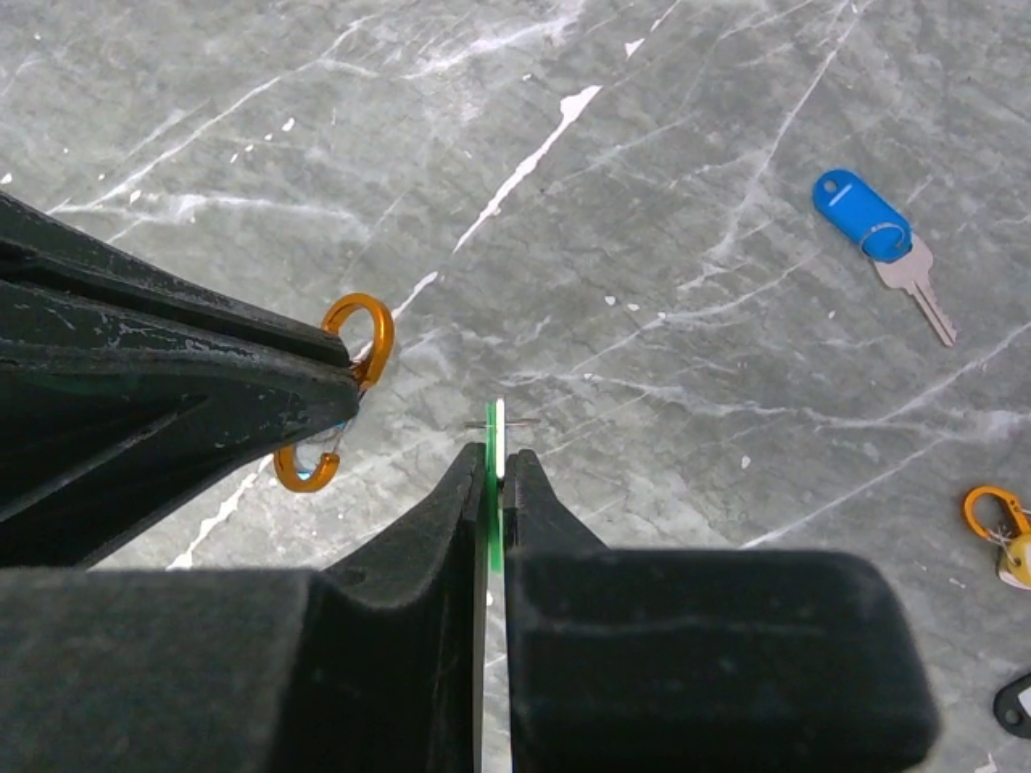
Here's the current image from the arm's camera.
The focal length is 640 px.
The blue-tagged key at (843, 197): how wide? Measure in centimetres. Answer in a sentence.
To fit around the blue-tagged key at (843, 197), the fingers should spread 2.1 centimetres.

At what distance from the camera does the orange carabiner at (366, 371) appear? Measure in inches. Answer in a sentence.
The distance between the lens and the orange carabiner at (366, 371) is 5.8 inches.

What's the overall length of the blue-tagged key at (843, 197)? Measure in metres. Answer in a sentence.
The longest visible dimension of the blue-tagged key at (843, 197) is 0.049 metres.

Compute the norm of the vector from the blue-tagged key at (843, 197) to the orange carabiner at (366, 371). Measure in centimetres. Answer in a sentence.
Between the blue-tagged key at (843, 197) and the orange carabiner at (366, 371), the distance is 23.1 centimetres.

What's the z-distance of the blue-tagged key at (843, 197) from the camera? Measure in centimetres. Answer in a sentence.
The range from the camera to the blue-tagged key at (843, 197) is 27.5 centimetres.

